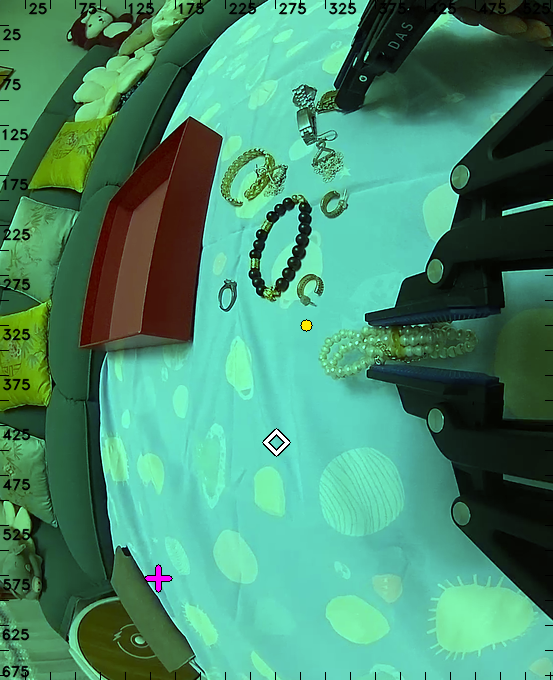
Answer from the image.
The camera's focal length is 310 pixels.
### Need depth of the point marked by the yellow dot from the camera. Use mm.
182 millimeters

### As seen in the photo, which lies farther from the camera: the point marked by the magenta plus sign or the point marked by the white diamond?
the point marked by the magenta plus sign

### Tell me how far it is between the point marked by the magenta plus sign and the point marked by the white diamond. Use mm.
299 millimeters

